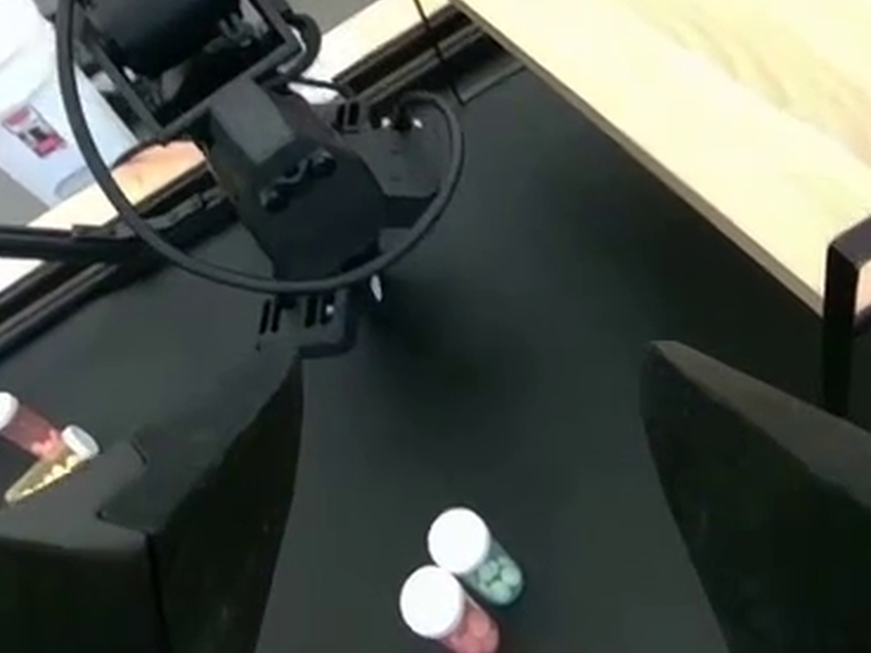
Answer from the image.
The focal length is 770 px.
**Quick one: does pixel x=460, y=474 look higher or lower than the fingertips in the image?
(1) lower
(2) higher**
(1)

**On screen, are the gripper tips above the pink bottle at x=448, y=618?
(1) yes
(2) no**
(1)

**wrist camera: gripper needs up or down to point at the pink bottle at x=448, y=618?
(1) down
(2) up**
(1)

